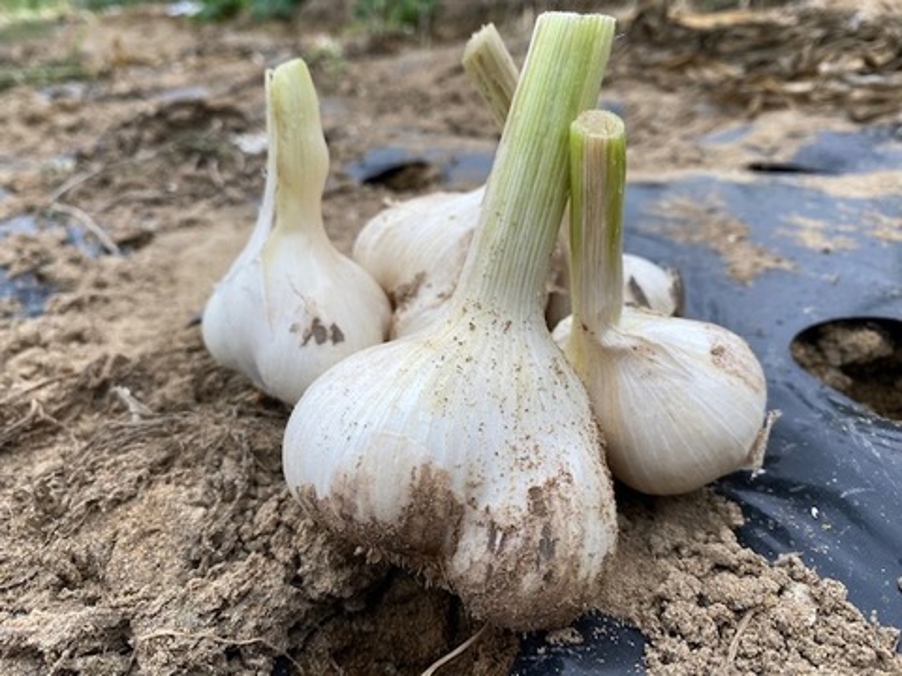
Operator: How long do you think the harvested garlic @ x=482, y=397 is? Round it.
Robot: 10 centimeters.
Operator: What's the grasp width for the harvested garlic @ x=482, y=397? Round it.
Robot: 5 centimeters.
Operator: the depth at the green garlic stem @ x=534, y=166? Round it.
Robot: 24 centimeters.
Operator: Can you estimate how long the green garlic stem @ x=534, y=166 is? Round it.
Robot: 5 centimeters.
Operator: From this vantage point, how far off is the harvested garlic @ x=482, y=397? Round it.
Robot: 23 centimeters.
